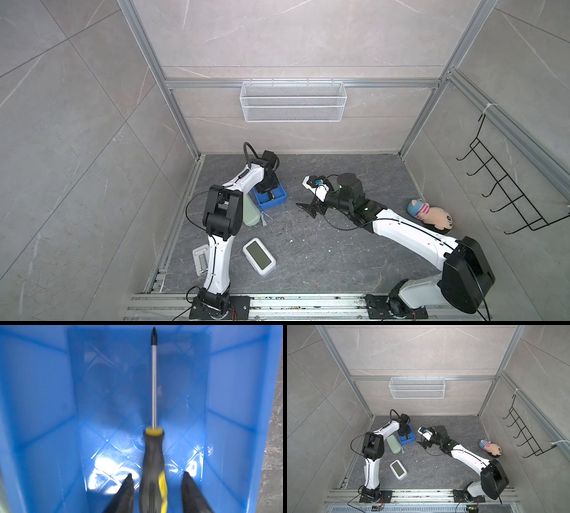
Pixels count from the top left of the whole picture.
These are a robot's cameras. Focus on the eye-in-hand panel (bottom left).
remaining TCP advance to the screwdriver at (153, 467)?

1.2 cm.

